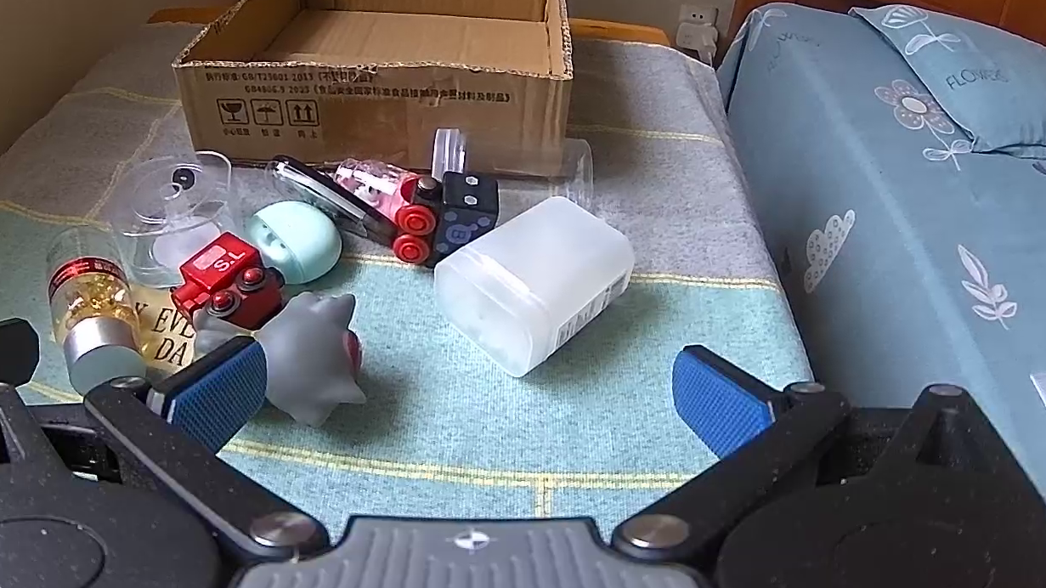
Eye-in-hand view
Horizontally in the photo, is the path from the frosted white container at pixel 536,280 to the red toy train at pixel 226,276 to the right or to the left?
Left

If you use the silver cap at pixel 104,356 as a reference, is the frosted white container at pixel 536,280 on the left or the right in the photo?
Right

State whether the mint case at pixel 294,242 lies to the right or left of the frosted white container at pixel 536,280 as seen in the image.
Left

Which direction, right or left, gets the grey toy animal at pixel 315,357 over to the frosted white container at pixel 536,280?
Right

Does the frosted white container at pixel 536,280 have a width smaller than 6 inches? Reply YES or NO.
YES

Image-space vertical direction needed to move the mint case at pixel 294,242 onto the silver cap at pixel 104,356: up or down?
Down

